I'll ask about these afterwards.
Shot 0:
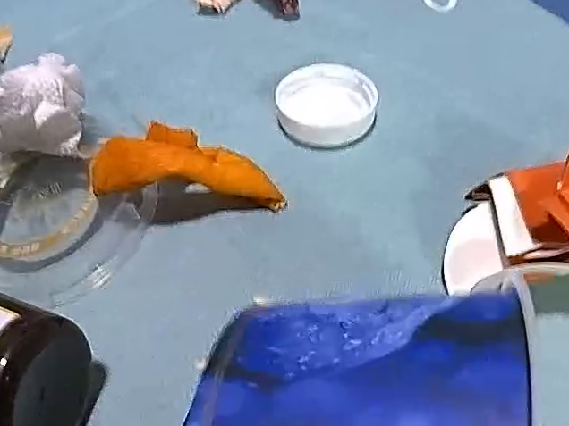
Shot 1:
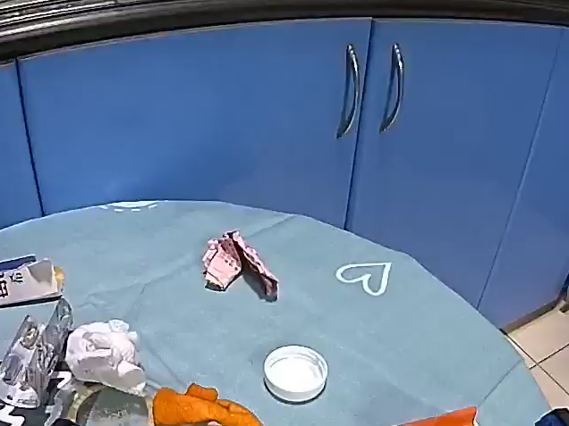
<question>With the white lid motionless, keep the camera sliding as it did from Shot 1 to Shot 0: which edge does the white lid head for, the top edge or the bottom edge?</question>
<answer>the top edge</answer>
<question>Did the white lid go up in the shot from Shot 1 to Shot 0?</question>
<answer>yes</answer>
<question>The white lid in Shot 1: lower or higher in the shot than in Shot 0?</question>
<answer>lower</answer>
